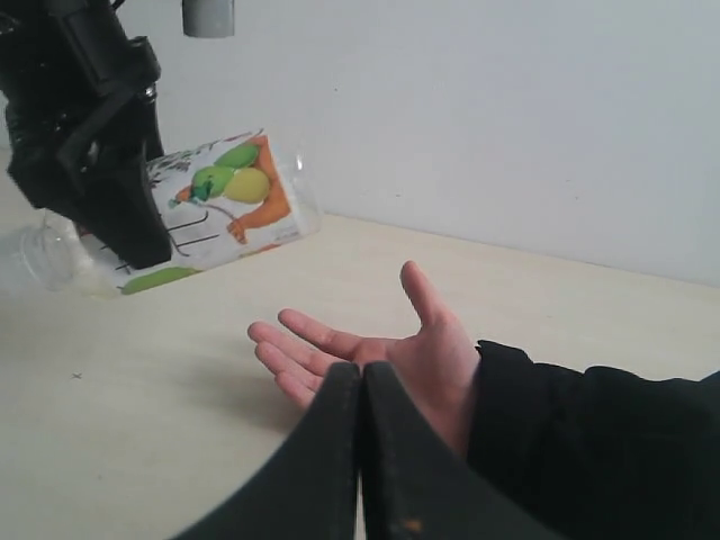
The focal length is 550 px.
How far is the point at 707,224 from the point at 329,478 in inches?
26.68

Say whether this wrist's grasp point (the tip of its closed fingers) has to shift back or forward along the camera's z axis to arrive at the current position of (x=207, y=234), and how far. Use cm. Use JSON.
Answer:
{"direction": "forward", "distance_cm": 15.7}

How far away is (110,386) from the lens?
16.82 inches

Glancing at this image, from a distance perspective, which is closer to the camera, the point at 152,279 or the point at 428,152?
the point at 152,279

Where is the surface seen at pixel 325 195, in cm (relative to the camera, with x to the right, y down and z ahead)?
(-4.3, -7.0, 73.0)

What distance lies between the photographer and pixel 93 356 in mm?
454

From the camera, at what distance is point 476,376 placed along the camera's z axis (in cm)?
31.2

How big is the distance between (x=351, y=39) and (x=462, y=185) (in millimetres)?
213

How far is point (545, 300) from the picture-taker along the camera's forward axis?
1.948ft

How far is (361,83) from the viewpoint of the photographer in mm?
650

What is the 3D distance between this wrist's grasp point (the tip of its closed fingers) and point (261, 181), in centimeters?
17.1

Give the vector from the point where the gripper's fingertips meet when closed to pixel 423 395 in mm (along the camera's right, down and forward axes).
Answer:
(39, 55, 209)

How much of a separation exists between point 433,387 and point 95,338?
1.004 feet

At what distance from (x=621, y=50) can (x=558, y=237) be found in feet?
0.717

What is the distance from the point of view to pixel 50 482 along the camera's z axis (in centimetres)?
35.1

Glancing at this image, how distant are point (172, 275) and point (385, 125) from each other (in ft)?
1.408

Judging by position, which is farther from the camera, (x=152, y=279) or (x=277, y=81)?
(x=277, y=81)

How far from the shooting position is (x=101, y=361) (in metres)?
0.449

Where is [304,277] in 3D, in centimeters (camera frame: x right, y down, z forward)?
(-5.8, 3.1, 59.0)

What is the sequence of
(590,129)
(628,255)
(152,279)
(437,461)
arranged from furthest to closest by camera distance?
(628,255)
(590,129)
(152,279)
(437,461)

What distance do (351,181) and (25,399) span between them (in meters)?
0.430

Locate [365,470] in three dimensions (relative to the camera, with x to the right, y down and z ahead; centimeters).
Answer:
(0.1, 4.1, 10.2)

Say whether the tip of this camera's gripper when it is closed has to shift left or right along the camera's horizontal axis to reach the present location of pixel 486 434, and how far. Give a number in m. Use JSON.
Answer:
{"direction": "right", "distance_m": 0.067}

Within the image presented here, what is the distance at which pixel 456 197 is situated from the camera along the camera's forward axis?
0.685 meters

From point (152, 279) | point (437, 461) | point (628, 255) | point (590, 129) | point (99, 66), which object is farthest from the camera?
point (628, 255)

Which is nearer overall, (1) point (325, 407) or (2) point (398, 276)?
(1) point (325, 407)

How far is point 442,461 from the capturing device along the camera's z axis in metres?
0.079
